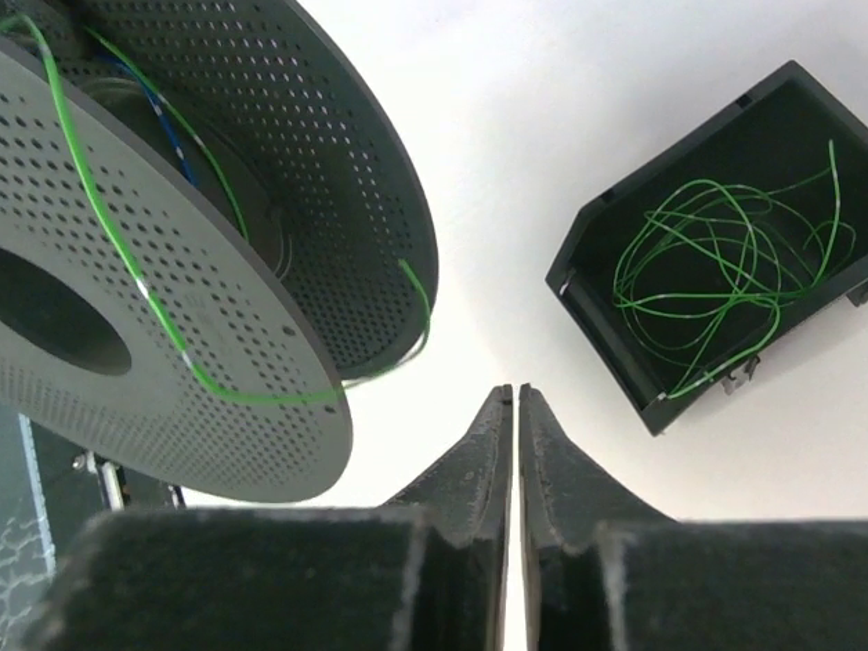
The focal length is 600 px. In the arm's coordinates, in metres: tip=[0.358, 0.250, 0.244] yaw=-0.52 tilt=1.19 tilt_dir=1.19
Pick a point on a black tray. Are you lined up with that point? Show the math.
Black tray: at (759, 145)
Spot straight below the gripper: (637, 457)
Error right in the image ≈ 0.086 m
Error up in the image ≈ 0.180 m
Image right, in the arm's axes = (cos(yaw), sin(yaw)) = (cos(-0.52), sin(-0.52)) = (0.868, -0.497)
Image up, in the arm's axes = (-sin(yaw), cos(yaw)) = (0.497, 0.868)
Move = error right · image right + error up · image up = 0.086 · (0.868, -0.497) + 0.180 · (0.497, 0.868) = (0.164, 0.113) m
Target = tip + move = (0.358, 0.250) + (0.164, 0.113) = (0.522, 0.363) m
Distance to move = √(0.164² + 0.113²) = 0.199 m
Lined up (within 0.02 m)? 0.199 ≥ 0.02, so no
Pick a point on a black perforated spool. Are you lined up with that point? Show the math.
Black perforated spool: at (250, 452)
Spot straight below the gripper: (637, 457)
Error right in the image ≈ -0.093 m
Error up in the image ≈ -0.011 m
Image right, in the arm's axes = (cos(yaw), sin(yaw)) = (cos(-0.52), sin(-0.52)) = (0.868, -0.497)
Image up, in the arm's axes = (-sin(yaw), cos(yaw)) = (0.497, 0.868)
Move = error right · image right + error up · image up = -0.093 · (0.868, -0.497) + (-0.011) · (0.497, 0.868) = (-0.086, 0.037) m
Target = tip + move = (0.358, 0.250) + (-0.086, 0.037) = (0.272, 0.287) m
Distance to move = √((-0.086)² + 0.037²) = 0.094 m
Lined up (within 0.02 m)? 0.094 ≥ 0.02, so no
